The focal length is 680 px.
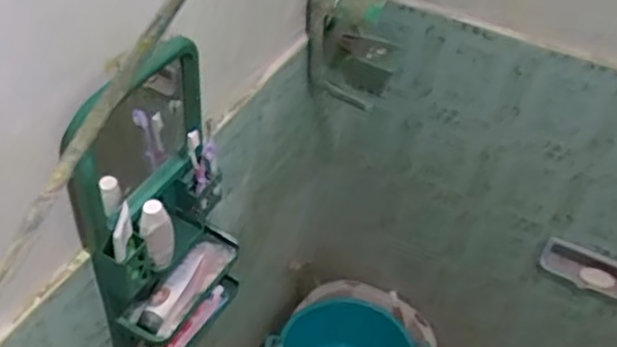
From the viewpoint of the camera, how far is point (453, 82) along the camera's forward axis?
5.296 ft

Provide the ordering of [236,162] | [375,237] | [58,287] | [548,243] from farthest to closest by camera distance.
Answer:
1. [375,237]
2. [548,243]
3. [236,162]
4. [58,287]

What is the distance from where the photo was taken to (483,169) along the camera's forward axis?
171.3 cm

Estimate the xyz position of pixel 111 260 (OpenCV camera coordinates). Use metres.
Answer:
(-0.279, 0.123, 0.946)

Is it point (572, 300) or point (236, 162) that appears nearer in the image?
point (236, 162)

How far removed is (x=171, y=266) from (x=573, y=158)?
974 millimetres

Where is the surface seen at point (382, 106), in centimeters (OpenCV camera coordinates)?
(18.1, -16.5, 168.6)

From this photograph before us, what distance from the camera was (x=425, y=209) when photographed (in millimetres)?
1848

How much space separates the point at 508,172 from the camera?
1687 millimetres

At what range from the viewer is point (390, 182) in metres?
1.836

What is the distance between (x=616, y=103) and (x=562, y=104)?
10.4 cm

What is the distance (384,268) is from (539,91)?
758 millimetres

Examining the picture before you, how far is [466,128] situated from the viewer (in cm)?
166.9

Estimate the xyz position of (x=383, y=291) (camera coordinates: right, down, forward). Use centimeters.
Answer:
(23.2, 36.5, 213.7)

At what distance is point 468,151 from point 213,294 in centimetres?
77.8

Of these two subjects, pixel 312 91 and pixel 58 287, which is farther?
pixel 312 91

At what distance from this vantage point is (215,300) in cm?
124.7

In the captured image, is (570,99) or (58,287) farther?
(570,99)

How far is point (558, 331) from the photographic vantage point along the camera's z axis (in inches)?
75.80

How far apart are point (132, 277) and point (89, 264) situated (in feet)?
0.216

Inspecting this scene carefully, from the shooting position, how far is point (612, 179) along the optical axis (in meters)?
1.564

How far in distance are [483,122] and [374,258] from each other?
0.582 meters

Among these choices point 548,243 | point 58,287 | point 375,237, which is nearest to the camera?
point 58,287
